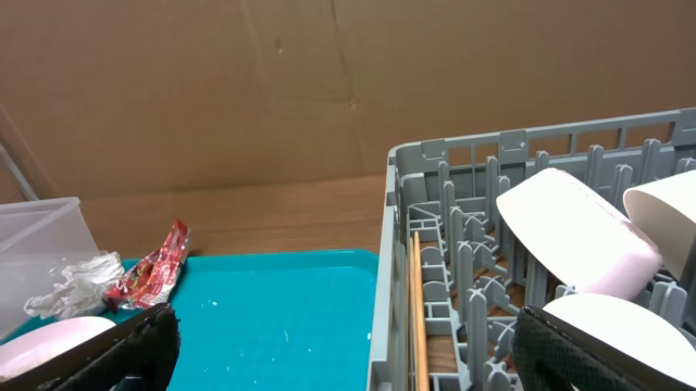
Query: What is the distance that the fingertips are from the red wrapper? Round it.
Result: 41 centimetres.
